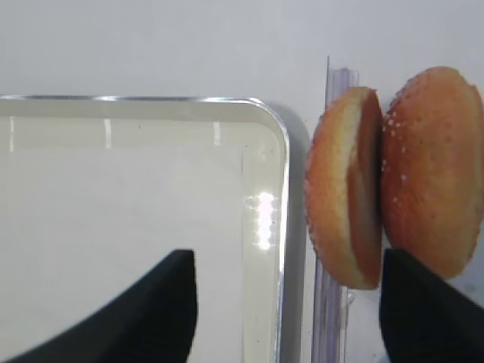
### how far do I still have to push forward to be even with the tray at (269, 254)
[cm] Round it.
13 centimetres.

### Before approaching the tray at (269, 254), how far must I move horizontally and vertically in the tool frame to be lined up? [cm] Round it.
Move 1 centimetre to the left and 7 centimetres down.

